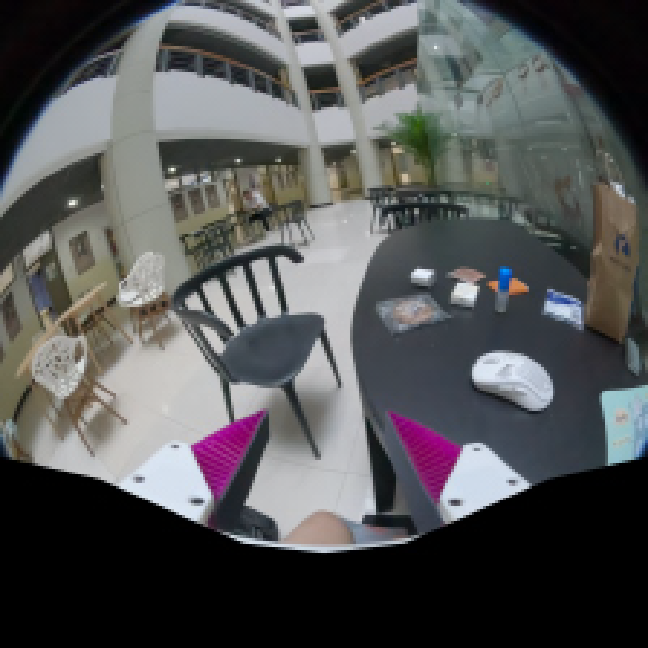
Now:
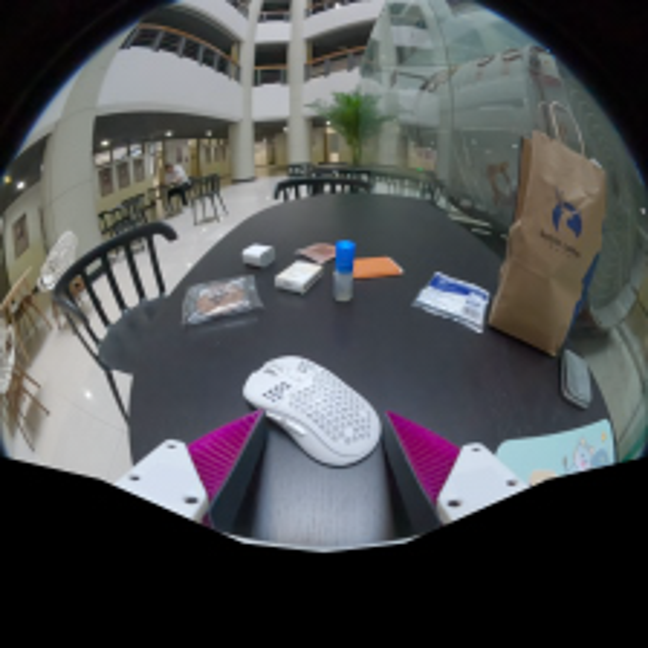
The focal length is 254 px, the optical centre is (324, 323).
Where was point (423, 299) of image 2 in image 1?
[548, 309]
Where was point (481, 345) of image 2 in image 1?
[584, 339]
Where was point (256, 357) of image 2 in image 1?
[466, 354]
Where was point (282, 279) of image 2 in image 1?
[456, 296]
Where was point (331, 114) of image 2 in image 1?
[398, 134]
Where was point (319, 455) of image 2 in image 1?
[531, 403]
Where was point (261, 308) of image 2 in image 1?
[451, 319]
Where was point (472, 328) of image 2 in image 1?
[577, 328]
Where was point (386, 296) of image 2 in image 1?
[526, 308]
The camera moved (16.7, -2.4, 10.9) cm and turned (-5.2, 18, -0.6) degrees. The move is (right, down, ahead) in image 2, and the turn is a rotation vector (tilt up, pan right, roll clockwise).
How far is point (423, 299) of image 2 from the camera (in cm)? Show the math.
In image 1: (548, 309)
Lens distortion: too large to triangulate
Depth ≈ 34.7 cm
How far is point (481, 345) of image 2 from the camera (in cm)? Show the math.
In image 1: (584, 339)
Lens distortion: too large to triangulate
Depth ≈ 27.1 cm
